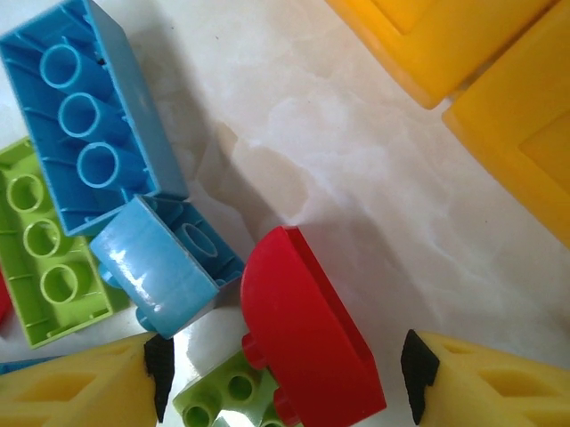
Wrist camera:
Locate a small blue brick with one point. Not visible? Then just say "None". Answer: (165, 267)
From where this photo was taken, how far away is the long blue brick at (85, 116)? Roughly is fine. Not visible? Then just say "None". Answer: 10 centimetres
From the camera, how far is the rounded red brick? Roughly is fine. Not visible? Then just say "None". Answer: 8 centimetres
